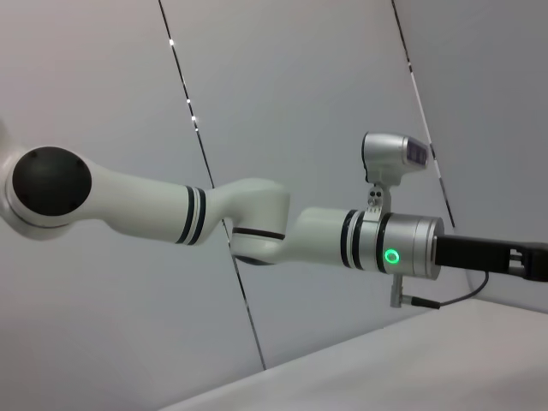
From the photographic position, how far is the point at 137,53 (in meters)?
0.84

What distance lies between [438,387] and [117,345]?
0.49m

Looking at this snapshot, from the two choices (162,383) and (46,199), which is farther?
(162,383)

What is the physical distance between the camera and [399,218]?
514 millimetres

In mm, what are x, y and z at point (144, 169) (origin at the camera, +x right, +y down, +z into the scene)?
(-220, -60, 845)

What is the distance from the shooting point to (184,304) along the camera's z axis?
85.9 centimetres

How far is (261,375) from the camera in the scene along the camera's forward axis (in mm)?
857

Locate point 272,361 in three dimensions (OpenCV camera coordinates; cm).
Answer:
(-1.2, 26.5, 89.0)

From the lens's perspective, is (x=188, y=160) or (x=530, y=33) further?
(x=188, y=160)

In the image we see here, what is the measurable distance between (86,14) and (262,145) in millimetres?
346

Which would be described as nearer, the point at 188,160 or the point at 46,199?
the point at 46,199

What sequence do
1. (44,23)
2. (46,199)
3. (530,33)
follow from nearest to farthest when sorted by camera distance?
(46,199) → (530,33) → (44,23)

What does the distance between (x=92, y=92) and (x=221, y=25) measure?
0.780 feet

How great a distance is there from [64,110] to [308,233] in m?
0.49

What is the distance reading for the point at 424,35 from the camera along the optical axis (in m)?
0.87

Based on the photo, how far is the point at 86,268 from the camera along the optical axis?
2.707ft

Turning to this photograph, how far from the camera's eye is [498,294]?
0.88 meters

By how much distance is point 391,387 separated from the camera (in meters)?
0.67

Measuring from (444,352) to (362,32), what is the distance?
555 mm

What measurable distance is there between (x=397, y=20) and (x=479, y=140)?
0.28 meters

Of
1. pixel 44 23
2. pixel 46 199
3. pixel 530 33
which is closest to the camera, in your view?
pixel 46 199

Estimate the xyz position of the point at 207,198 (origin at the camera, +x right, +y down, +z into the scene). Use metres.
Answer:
(-0.075, -0.009, 0.540)

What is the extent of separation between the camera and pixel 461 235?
3.037ft
